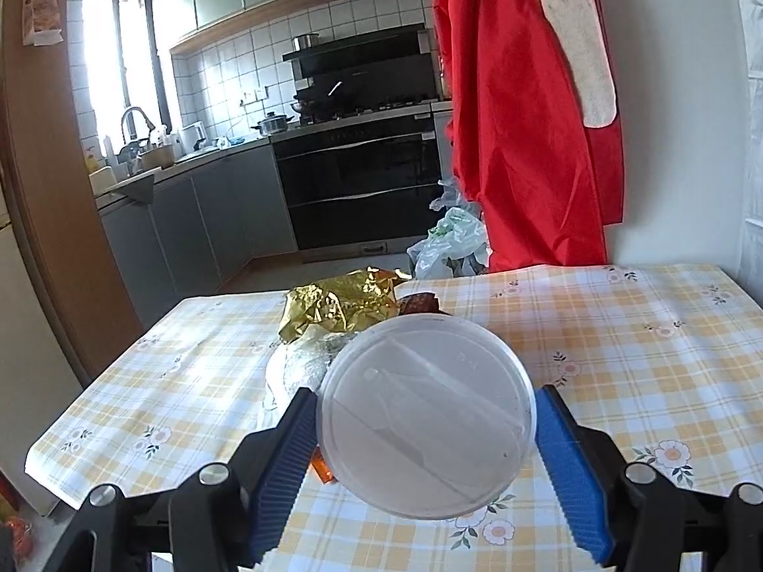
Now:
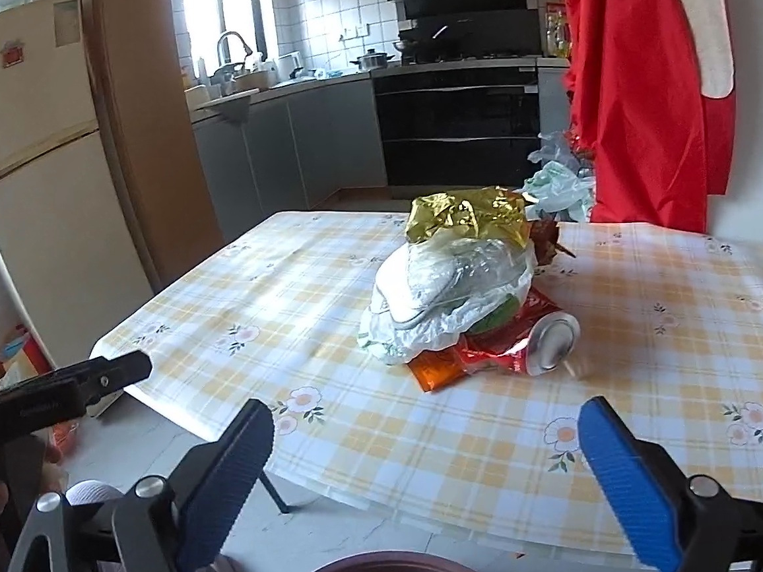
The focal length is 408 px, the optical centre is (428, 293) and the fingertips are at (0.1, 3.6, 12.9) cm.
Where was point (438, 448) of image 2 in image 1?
[342, 538]
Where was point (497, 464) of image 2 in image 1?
[399, 548]
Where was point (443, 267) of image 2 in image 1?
[315, 365]
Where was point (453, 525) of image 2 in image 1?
out of view
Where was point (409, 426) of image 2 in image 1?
[313, 519]
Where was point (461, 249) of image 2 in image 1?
[331, 344]
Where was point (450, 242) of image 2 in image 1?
[321, 338]
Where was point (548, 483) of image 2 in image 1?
[452, 561]
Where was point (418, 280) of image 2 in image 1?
[294, 379]
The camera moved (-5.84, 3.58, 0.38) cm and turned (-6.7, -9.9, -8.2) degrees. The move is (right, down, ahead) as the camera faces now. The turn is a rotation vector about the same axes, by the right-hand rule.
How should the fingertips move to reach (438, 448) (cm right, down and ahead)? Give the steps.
Same point in image 1: (342, 538)
Lens distortion: too large to triangulate
Estimated depth ~ 34.6 cm
Right of the camera ~ 0.9 cm
Down from the camera ~ 13.8 cm
Offset = (right, down, depth) - fingertips = (0.9, 13.8, 34.6) - (0.1, 3.6, 12.9) = (0.8, 10.2, 21.7) cm
Is that point where the fingertips would close? no
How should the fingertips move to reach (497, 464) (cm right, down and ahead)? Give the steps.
Same point in image 1: (399, 548)
Lens distortion: too large to triangulate
Estimated depth ~ 32.4 cm
Right of the camera ~ 5.9 cm
Down from the camera ~ 14.6 cm
Offset = (right, down, depth) - fingertips = (5.9, 14.6, 32.4) - (0.1, 3.6, 12.9) = (5.8, 11.0, 19.5) cm
Is that point where the fingertips would close? no
